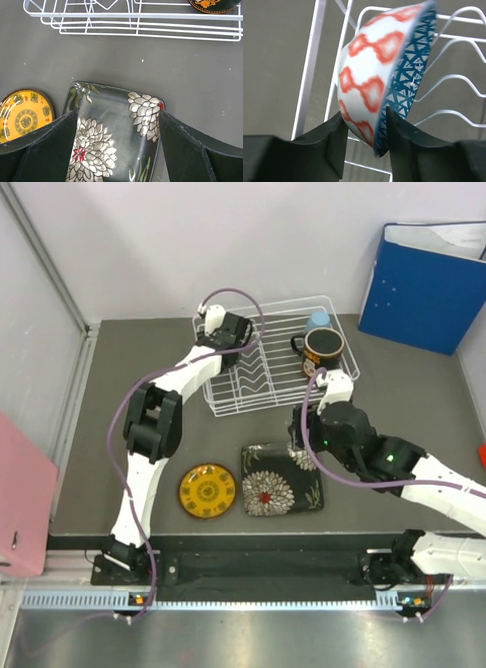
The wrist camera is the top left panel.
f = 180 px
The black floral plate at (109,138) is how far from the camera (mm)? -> In this image, the depth of the black floral plate at (109,138) is roughly 336 mm.
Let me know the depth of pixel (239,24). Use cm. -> The distance between the lens and pixel (239,24) is 33.7 cm.
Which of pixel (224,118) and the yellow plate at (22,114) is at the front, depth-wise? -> Comparing pixel (224,118) with the yellow plate at (22,114), the nearer to the camera is pixel (224,118).
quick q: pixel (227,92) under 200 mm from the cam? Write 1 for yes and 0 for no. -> 0
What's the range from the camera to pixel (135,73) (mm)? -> Seen from the camera, pixel (135,73) lies at a depth of 361 mm.
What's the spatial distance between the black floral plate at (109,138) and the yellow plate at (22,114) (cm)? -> The segment joining the black floral plate at (109,138) and the yellow plate at (22,114) has a length of 20.4 cm.
